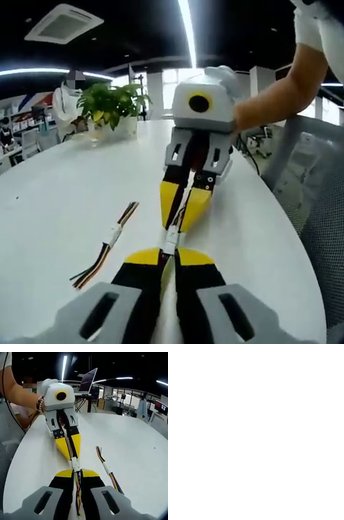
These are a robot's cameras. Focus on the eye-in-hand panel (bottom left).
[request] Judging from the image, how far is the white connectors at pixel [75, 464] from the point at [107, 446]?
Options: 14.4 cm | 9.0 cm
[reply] 14.4 cm
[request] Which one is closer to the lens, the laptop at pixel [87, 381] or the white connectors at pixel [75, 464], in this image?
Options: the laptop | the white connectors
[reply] the white connectors
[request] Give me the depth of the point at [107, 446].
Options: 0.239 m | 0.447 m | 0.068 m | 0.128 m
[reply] 0.239 m
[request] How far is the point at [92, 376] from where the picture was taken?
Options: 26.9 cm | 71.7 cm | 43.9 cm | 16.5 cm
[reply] 43.9 cm
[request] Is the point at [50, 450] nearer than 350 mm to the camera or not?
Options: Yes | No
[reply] Yes
